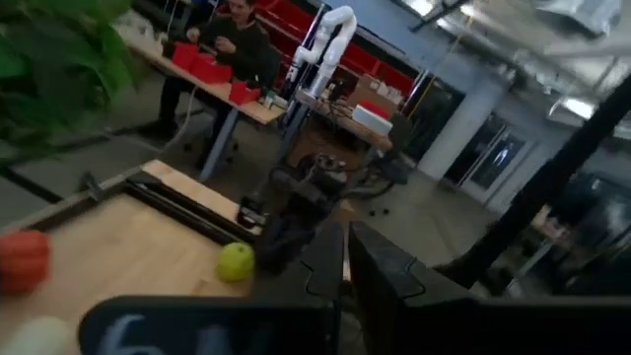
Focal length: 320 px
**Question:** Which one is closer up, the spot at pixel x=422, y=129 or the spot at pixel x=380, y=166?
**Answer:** spot at pixel x=380, y=166

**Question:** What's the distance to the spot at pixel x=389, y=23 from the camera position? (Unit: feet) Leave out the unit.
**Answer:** 15.0

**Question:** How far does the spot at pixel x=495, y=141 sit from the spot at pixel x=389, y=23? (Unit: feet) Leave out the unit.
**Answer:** 8.1

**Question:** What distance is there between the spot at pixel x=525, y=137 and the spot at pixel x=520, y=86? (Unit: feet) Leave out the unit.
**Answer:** 2.6

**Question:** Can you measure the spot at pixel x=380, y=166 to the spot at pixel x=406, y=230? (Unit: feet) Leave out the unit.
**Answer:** 2.6

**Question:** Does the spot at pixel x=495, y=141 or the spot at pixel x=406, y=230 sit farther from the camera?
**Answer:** spot at pixel x=495, y=141

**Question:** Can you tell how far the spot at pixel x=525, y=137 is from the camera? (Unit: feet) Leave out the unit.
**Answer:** 16.2

